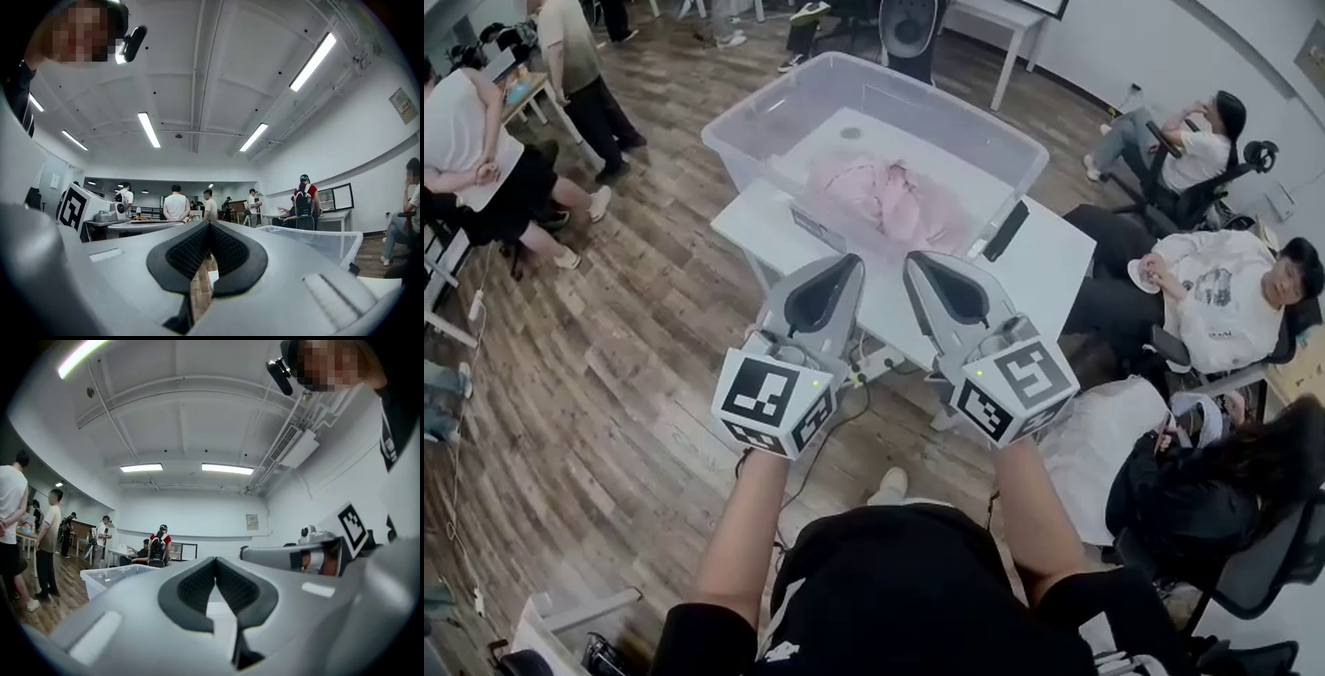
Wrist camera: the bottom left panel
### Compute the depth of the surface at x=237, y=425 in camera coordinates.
Looks like 1.65 metres.

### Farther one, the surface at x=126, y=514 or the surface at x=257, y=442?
The more distant is the surface at x=126, y=514.

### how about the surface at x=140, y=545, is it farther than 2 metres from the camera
Yep

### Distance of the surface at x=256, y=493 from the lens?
Maybe 3.53 metres.

